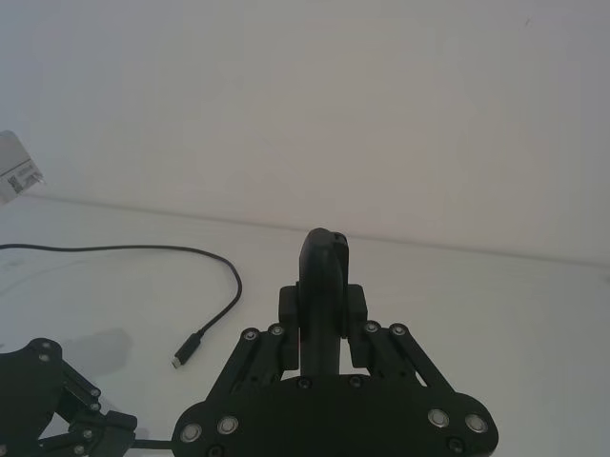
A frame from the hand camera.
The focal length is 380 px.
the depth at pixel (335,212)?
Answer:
Looks like 56.9 cm.
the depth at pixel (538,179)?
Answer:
Looks like 49.6 cm.
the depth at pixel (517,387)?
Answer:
Looks like 29.4 cm.
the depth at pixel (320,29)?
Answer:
Looks like 45.9 cm.
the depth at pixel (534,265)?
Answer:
Looks like 46.6 cm.
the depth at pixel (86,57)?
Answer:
Looks like 52.4 cm.
